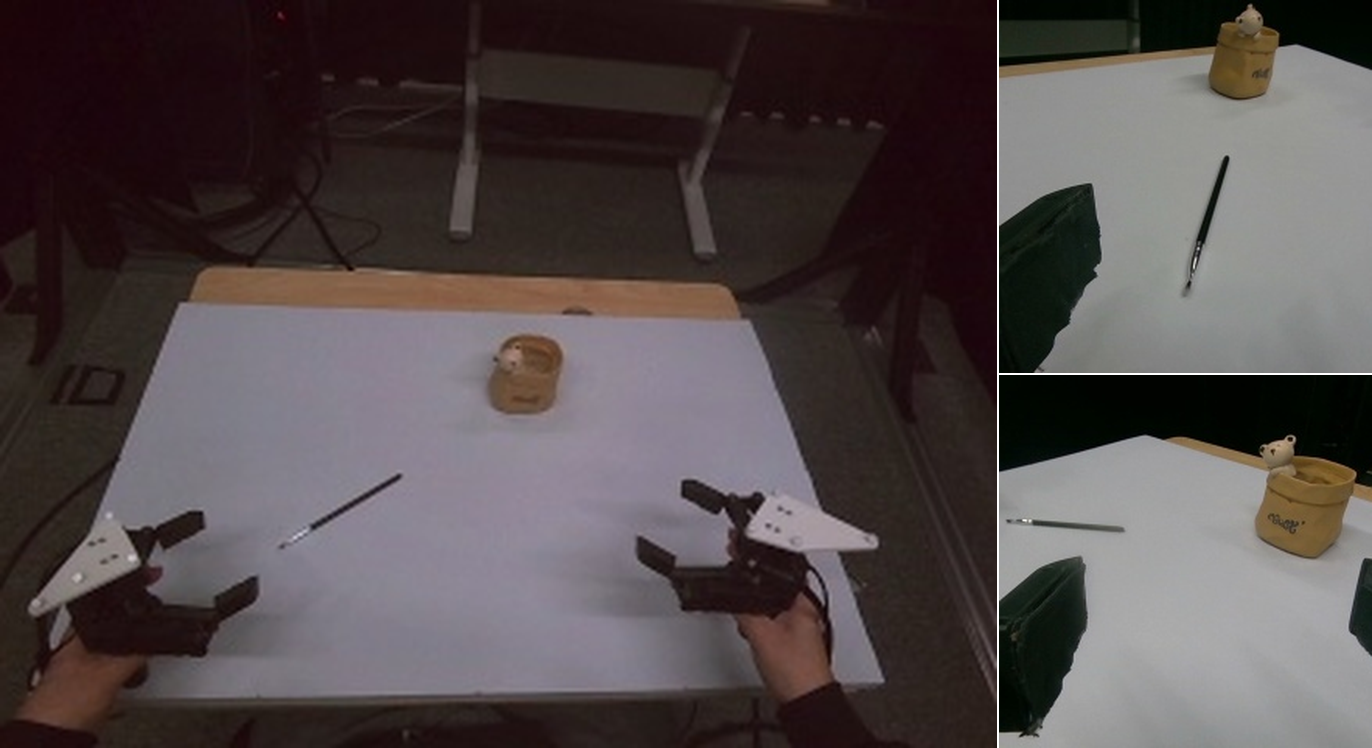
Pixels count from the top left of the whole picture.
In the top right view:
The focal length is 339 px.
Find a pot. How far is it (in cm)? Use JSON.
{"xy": [1245, 61], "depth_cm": 40.4}
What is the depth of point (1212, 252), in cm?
21.0
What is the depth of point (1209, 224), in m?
0.227
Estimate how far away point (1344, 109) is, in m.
0.456
